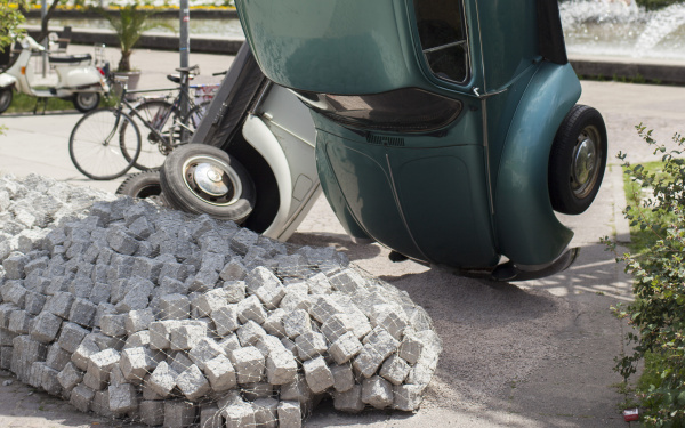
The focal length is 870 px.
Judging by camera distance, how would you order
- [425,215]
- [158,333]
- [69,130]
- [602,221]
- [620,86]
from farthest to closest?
[620,86]
[69,130]
[602,221]
[425,215]
[158,333]

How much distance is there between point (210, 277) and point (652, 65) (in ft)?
40.1

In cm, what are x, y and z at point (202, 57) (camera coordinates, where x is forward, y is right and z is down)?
(1928, -309, -346)

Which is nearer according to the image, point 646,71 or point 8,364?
point 8,364

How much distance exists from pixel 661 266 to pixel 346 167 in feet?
6.73

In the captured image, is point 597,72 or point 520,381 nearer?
point 520,381

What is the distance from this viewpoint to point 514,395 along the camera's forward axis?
175 inches

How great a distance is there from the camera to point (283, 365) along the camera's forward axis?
4.01 metres

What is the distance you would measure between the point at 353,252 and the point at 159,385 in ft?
10.7

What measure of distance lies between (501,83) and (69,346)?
2722mm

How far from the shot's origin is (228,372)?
3.96 m

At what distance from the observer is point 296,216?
657 cm

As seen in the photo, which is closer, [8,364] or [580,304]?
[8,364]

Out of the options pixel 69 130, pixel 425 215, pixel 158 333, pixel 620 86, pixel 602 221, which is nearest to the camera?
pixel 158 333

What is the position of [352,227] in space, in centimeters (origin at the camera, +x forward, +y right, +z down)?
(591, 7, 9)

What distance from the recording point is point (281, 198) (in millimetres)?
6453

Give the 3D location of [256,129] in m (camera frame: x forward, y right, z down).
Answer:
(6.46, -0.64, -0.63)

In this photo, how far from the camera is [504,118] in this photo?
16.3 ft

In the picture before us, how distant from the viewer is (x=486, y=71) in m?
4.81

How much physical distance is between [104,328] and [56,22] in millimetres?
26862

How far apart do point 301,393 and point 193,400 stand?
1.66ft

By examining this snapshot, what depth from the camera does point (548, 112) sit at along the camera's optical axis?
16.5 ft

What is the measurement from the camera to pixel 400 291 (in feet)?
16.4
